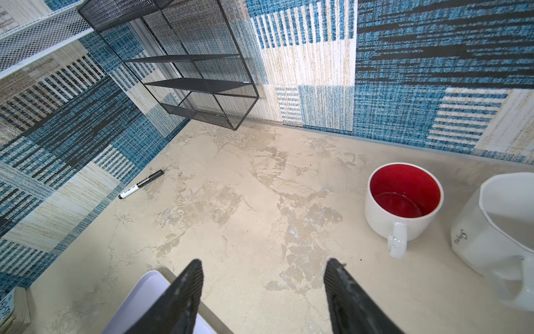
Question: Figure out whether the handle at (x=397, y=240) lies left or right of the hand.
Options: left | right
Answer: right

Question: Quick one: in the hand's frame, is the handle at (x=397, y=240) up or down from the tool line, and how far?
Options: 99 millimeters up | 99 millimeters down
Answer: 99 millimeters down

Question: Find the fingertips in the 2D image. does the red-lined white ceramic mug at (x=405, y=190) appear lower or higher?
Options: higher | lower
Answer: higher

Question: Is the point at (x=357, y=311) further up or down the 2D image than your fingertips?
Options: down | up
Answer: down

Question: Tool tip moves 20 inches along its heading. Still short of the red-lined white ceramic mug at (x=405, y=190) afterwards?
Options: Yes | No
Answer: No

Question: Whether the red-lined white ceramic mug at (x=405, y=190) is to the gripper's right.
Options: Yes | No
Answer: Yes

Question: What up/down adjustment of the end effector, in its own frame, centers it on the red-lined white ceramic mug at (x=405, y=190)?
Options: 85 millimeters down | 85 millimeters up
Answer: 85 millimeters down

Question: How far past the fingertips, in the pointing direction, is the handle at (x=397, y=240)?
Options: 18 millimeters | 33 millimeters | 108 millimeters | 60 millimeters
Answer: 108 millimeters

